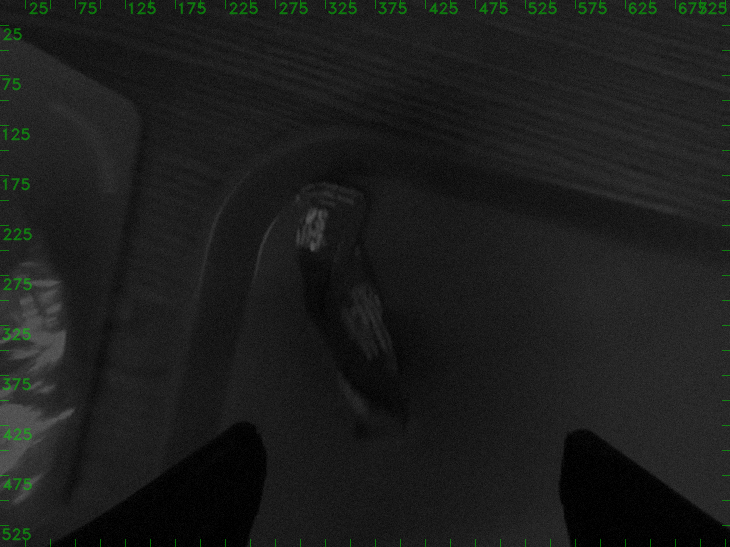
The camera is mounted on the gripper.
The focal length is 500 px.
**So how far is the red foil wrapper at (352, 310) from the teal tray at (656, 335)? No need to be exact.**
100 mm

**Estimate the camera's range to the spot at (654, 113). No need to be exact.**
153 mm

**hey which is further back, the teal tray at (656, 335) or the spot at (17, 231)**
The spot at (17, 231)

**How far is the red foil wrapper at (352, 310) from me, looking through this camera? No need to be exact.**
159 mm

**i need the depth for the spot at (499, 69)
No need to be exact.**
161 mm

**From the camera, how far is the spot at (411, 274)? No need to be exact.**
169 mm

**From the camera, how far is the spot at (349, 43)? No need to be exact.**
171 mm

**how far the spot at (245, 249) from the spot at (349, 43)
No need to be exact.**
79 mm

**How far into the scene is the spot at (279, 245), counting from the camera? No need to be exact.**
178 mm

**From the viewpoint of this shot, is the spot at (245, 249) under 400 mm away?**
Yes

